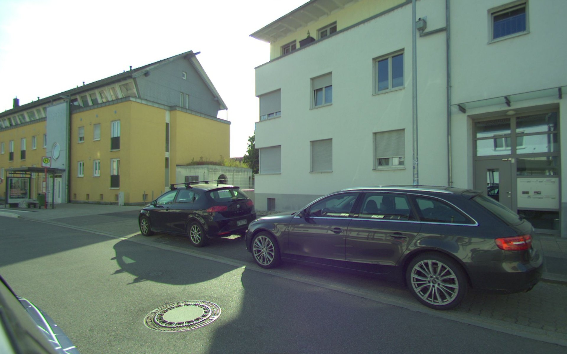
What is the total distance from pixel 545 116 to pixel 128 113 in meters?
23.0

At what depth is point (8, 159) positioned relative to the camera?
3191cm

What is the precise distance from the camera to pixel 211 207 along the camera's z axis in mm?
6909

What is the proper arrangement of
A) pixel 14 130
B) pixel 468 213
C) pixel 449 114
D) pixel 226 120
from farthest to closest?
1. pixel 14 130
2. pixel 226 120
3. pixel 449 114
4. pixel 468 213

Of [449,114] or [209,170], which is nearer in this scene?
[449,114]

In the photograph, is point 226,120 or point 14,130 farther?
point 14,130

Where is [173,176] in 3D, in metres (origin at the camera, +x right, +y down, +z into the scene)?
(-8.56, 0.06, 23.79)

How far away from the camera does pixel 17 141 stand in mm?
30772

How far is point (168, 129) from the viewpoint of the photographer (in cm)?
2417

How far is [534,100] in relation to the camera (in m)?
7.74

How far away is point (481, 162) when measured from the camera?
9.07 m

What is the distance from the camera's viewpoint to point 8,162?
3186 centimetres

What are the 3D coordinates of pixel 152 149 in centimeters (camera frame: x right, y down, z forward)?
(-976, -202, 2272)

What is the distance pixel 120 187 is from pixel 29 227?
35.2ft

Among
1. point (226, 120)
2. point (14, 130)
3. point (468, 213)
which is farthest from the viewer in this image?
point (14, 130)

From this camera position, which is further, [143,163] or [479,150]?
[143,163]

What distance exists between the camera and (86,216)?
14216 mm

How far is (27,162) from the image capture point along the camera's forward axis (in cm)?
2952

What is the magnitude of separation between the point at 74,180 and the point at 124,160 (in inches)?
282

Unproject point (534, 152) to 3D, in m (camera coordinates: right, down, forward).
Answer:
(7.09, -0.63, 8.16)

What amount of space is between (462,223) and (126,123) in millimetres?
22629

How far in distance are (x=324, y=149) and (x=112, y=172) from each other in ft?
57.3

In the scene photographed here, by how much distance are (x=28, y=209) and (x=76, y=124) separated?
350 inches
